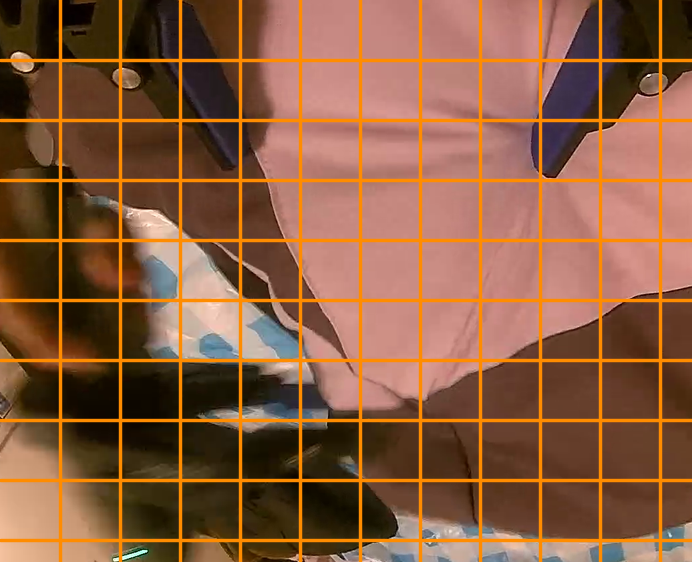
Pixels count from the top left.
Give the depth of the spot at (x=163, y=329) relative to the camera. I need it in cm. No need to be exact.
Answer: 42
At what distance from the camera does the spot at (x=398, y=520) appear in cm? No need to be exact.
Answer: 67
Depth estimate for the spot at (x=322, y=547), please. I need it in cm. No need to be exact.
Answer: 65
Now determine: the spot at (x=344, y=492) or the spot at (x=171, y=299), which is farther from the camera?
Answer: spot at (x=344, y=492)
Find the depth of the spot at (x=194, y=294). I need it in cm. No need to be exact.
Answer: 37
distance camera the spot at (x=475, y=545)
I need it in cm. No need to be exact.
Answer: 61
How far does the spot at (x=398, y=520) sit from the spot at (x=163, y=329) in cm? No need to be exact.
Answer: 55
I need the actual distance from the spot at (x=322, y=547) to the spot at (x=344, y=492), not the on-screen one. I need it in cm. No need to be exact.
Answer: 15
